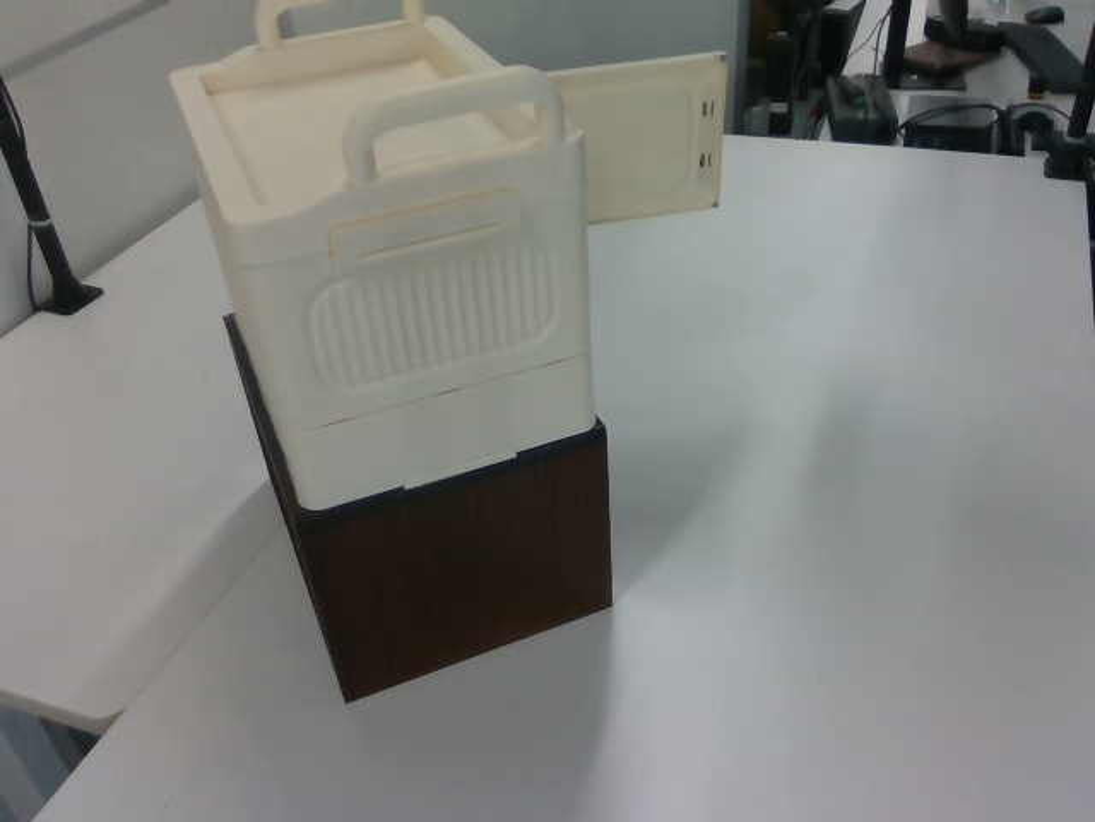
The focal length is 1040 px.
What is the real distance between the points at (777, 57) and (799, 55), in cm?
4.7
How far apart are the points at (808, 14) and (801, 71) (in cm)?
5.8
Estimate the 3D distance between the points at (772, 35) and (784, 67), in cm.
3.1
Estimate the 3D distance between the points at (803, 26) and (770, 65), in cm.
5.6
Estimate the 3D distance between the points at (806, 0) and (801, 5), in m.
0.006
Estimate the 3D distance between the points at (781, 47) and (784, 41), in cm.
0.5
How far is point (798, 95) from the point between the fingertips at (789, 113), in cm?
4.3
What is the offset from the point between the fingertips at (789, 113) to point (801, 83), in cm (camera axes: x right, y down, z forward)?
1.7, -3.8, 2.0
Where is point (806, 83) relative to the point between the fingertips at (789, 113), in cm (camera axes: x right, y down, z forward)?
2.2, -3.7, 1.8
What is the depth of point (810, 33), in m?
1.00
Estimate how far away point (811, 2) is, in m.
0.97
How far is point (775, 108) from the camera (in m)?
1.02
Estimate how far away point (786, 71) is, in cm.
97.5
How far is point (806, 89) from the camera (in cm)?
109.4
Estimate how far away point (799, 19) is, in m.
0.98
